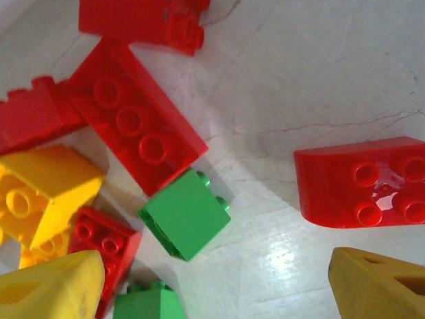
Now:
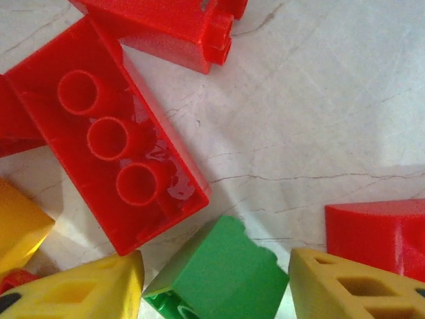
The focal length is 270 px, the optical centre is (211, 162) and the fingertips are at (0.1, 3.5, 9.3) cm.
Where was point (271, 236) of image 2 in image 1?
[254, 177]
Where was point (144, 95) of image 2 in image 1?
[148, 88]
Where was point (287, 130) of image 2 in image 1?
[259, 94]
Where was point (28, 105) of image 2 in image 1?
[77, 104]
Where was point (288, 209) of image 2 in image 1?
[265, 156]
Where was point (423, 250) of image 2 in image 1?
[354, 179]
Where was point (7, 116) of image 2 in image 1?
[66, 111]
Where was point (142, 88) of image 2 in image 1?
[146, 83]
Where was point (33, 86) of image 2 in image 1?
[78, 92]
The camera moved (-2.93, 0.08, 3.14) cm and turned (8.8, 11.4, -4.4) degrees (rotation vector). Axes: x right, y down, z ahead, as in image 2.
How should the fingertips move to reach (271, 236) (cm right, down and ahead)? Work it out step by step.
In image 1: (254, 177)
Lens distortion: small
With the camera's turn undone = (254, 177) rotated by (-8.8, -11.4, 4.4) degrees = (197, 220)
Disparity in x = 197 - 271 = -74 px
Pixels from centre = 197 - 211 = -14 px
Depth = (focal length * move right - pixels from centre * move ahead) / disparity = (270 * (-2.93) - (-14) * 3.14) / (-74) = (-791.1 - (-43.96)) / (-74) = -747.14 / (-74) = 10.1 cm
Right of the camera = (x - centre x) * depth / focal length = (271 - 211) * 10.1 / 270 = 2.2 cm
Down from the camera = (y - centre y) * depth / focal length = (236 - 162) * 10.1 / 270 = 2.8 cm
Offset = (right, down, depth) - fingertips = (2.2, 2.8, 10.1) - (0.1, 3.5, 9.3) = (2.1, -0.7, 0.8) cm
Would closing now pinch that exact spot? maybe
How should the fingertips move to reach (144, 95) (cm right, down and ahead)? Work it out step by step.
In image 1: (148, 88)
Lens distortion: small
With the camera's turn undone = (148, 88) rotated by (-8.8, -11.4, 4.4) degrees = (96, 121)
Disparity in x = 96 - 144 = -48 px
Pixels from centre = 96 - 211 = -115 px
Depth = (focal length * move right - pixels from centre * move ahead) / disparity = (270 * (-2.93) - (-115) * 3.14) / (-48) = (-791.1 - (-361.1)) / (-48) = -430 / (-48) = 9.0 cm
Right of the camera = (x - centre x) * depth / focal length = (144 - 211) * 9.0 / 270 = -2.2 cm
Down from the camera = (y - centre y) * depth / focal length = (95 - 162) * 9.0 / 270 = -2.2 cm
Offset = (right, down, depth) - fingertips = (-2.2, -2.2, 9.0) - (0.1, 3.5, 9.3) = (-2.3, -5.7, -0.3) cm
Would closing now pinch that exact spot? no
